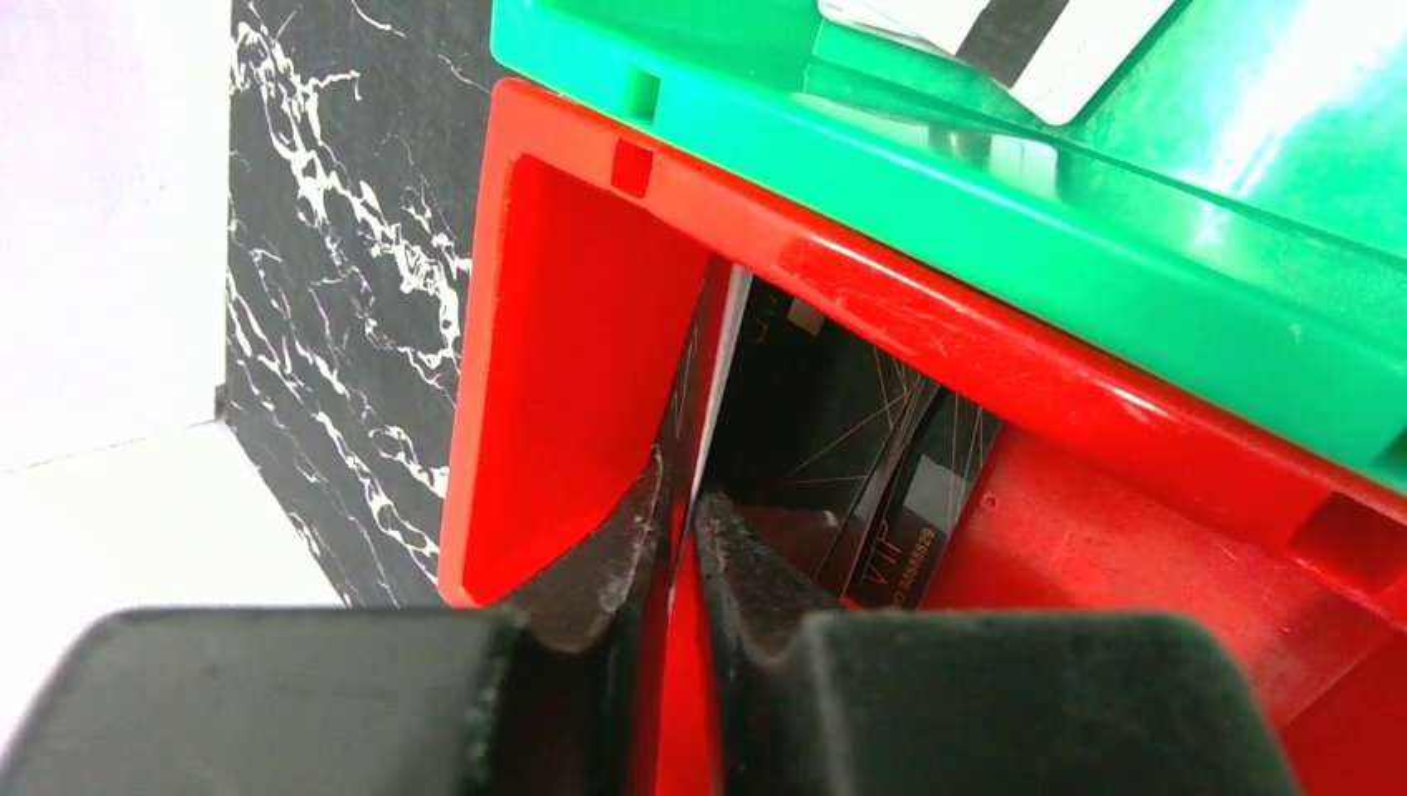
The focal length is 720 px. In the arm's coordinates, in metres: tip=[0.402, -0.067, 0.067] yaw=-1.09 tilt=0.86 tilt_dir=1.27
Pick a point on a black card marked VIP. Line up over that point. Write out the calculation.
Black card marked VIP: at (911, 506)
Where the gripper would land: (755, 452)
Offset right in the picture: about 0.034 m
Offset up in the picture: about -0.009 m
Picture right, in the arm's axes = (cos(yaw), sin(yaw)) = (cos(-1.09), sin(-1.09)) = (0.462, -0.887)
Picture up, in the arm's axes = (-sin(yaw), cos(yaw)) = (0.887, 0.462)
Move = offset right * picture right + offset up * picture up = 0.034 * (0.462, -0.887) + (-0.009) * (0.887, 0.462) = (0.008, -0.034) m
New position = tip + move = (0.402, -0.067) + (0.008, -0.034) = (0.410, -0.101) m
Length of the move = sqrt(0.008^2 + (-0.034)^2) = 0.035 m
Lined up before the move (within 0.02 m)? 0.035 >= 0.02, so no
